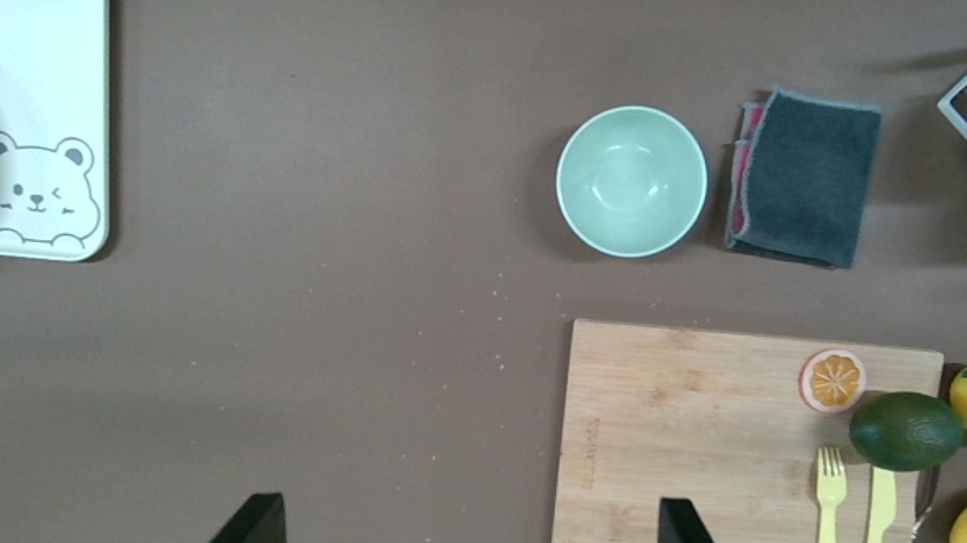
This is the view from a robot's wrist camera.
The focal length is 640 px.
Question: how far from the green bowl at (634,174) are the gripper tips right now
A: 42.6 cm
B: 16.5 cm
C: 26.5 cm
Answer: A

